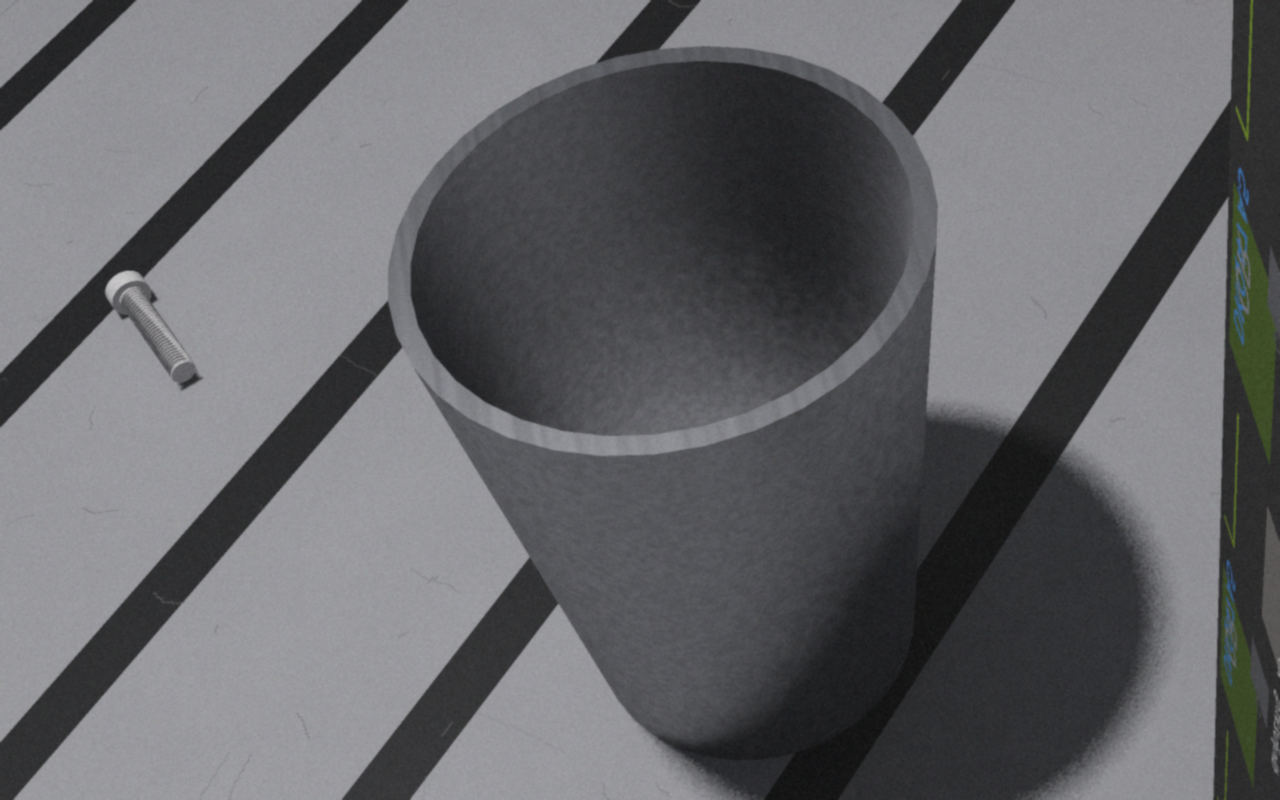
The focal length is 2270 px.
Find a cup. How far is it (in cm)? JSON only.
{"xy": [683, 314], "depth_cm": 34.3}
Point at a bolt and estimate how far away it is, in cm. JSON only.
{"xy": [149, 323], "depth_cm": 41.8}
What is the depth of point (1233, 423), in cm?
20.2
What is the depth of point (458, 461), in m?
0.39
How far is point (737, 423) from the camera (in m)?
0.27
